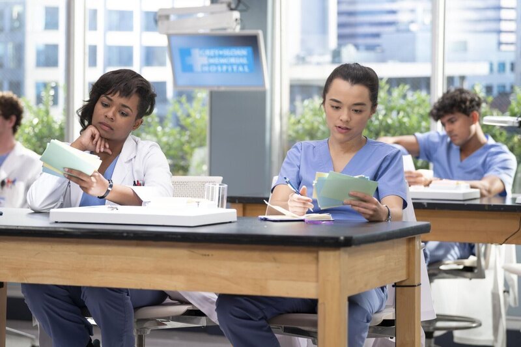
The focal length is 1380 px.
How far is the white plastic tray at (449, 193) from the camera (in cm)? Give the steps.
Edge pixels: (409, 192), (480, 194)
True span ≈ 33.6 cm
Span in pixels = √((480 − 409)² + (194 − 192)²) = 71 px
Distance = focal length × true span ÷ span in pixels = 1380 × 33.6 ÷ 71 = 653.1 cm
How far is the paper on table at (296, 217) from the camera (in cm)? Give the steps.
Edge pixels: (266, 205), (333, 219)
True span ≈ 20.8 cm
Span in pixels = √((333 − 266)² + (219 − 205)²) = 68 px
Distance = focal length × true span ÷ span in pixels = 1380 × 20.8 ÷ 68 = 422.1 cm
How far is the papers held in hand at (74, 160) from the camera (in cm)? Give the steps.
Edge pixels: (43, 152), (96, 171)
True span ≈ 17.1 cm
Span in pixels = √((96 − 43)² + (171 − 152)²) = 56 px
Distance = focal length × true span ÷ span in pixels = 1380 × 17.1 ÷ 56 = 421.4 cm
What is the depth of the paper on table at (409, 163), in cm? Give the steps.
Edge pixels: (408, 154), (408, 171)
True span ≈ 8.4 cm
Span in pixels = 171 − 154 = 17 px
Distance = focal length × true span ÷ span in pixels = 1380 × 8.4 ÷ 17 = 681.9 cm
